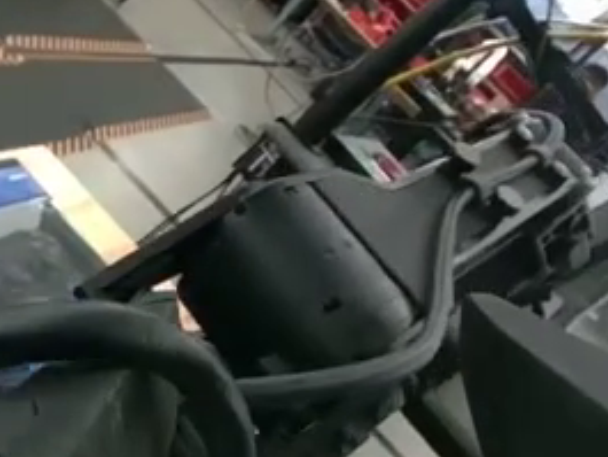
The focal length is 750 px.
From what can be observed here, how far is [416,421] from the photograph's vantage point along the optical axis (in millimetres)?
1005

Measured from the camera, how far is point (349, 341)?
21.9 cm

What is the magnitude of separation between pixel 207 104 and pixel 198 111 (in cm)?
13.7

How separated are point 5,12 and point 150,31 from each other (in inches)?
52.28

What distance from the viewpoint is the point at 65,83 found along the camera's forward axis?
2.992m

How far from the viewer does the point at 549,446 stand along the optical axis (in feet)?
0.266

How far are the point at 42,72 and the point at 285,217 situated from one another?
9.678 ft

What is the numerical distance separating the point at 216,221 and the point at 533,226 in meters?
0.182

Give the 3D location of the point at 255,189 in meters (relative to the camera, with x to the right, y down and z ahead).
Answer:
(-0.016, -0.013, 0.243)

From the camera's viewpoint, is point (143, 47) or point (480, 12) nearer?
point (480, 12)

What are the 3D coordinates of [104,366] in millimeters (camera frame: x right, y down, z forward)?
(-21, 15, 78)

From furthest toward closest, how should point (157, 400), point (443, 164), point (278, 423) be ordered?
1. point (443, 164)
2. point (278, 423)
3. point (157, 400)

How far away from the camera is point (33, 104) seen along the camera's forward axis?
269.1 centimetres

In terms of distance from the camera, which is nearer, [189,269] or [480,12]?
[189,269]

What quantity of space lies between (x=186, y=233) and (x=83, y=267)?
18.26 inches

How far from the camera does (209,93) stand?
427.6cm

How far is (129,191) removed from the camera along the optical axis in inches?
108.58

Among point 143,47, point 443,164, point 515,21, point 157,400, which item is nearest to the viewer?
point 157,400

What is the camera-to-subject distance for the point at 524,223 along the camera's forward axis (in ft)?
1.134

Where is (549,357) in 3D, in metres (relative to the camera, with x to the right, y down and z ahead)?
(0.027, 0.014, 0.085)

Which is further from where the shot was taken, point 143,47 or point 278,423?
point 143,47

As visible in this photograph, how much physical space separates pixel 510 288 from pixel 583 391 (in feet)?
1.095

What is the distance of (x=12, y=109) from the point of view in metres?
2.553
